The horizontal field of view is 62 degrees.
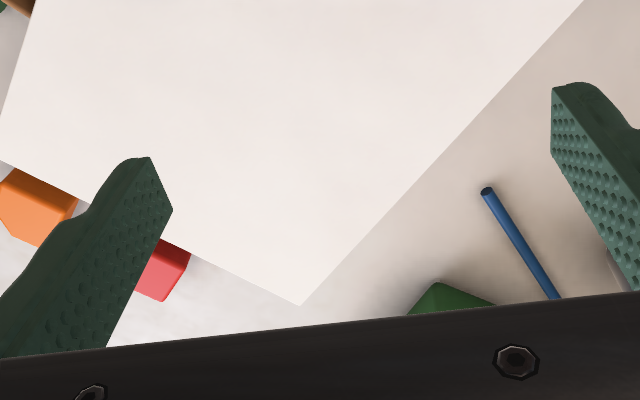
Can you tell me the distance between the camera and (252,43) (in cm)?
29.5

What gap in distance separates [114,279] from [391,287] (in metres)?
0.377

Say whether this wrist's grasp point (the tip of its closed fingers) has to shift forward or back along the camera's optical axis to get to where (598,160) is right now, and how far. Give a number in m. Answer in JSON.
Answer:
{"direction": "back", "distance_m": 0.043}

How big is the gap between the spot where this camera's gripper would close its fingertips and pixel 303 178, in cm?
19.4

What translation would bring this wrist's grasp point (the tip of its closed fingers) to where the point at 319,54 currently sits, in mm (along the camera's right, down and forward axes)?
(-7, -67, 145)

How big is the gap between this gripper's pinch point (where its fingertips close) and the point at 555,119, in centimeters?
5.6

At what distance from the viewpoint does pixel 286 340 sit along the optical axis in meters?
0.067

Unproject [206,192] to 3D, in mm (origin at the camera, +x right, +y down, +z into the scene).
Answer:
(-75, -5, 356)

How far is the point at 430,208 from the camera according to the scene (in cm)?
43.0

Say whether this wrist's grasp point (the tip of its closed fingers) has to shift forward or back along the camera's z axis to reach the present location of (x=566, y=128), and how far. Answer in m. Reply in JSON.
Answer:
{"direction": "back", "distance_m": 0.024}

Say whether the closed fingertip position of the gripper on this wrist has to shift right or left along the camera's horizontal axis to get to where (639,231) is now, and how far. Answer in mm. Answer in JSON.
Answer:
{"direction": "right", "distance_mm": 49}

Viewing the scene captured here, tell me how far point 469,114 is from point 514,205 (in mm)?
141

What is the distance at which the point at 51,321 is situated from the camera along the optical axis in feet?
0.342

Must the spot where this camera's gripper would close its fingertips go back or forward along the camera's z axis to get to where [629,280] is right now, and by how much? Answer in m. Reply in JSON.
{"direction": "back", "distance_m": 0.050}

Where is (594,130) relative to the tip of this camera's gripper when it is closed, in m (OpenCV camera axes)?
(0.052, -0.002, -0.036)

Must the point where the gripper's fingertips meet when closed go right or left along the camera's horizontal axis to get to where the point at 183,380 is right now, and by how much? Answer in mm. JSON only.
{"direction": "left", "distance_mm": 23}

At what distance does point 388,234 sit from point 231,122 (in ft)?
0.599

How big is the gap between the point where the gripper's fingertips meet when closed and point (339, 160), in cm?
18.4

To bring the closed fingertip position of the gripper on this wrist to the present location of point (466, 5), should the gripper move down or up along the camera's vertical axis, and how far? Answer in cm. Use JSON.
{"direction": "up", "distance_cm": 8.7}

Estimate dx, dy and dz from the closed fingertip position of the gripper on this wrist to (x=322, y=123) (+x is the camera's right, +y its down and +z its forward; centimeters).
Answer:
(-0.5, -3.3, 16.9)
